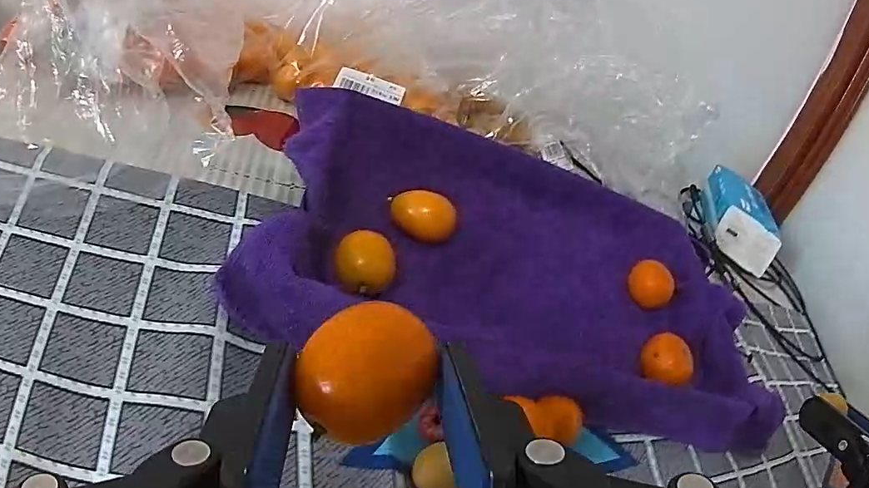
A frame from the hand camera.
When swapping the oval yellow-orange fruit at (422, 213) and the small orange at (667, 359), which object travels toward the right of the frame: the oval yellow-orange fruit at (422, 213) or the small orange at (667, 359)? the oval yellow-orange fruit
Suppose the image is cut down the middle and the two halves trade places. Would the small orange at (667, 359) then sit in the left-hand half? yes
